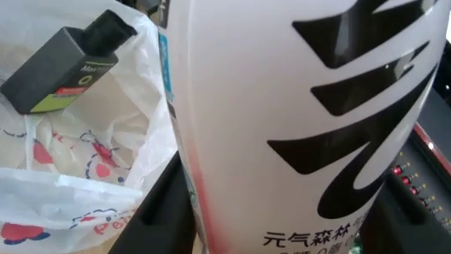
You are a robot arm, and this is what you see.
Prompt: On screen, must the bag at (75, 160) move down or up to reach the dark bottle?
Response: up

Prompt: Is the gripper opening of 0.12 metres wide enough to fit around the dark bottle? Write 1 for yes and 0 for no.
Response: 1

